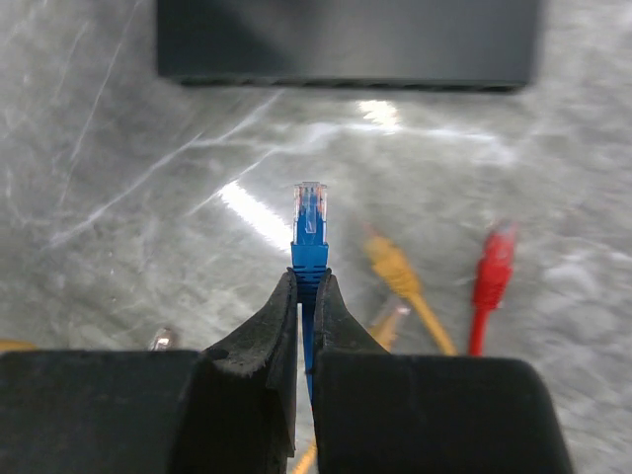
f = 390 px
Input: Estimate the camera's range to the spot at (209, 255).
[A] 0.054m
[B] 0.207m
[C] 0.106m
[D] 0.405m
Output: B
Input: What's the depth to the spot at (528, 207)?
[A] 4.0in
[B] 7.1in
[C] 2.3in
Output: B
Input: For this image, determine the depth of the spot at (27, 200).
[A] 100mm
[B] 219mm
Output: B
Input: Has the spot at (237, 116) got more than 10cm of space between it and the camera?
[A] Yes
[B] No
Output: A
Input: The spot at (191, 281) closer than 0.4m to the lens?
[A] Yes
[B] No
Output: A
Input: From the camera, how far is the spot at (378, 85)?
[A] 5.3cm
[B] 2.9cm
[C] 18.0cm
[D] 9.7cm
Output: C
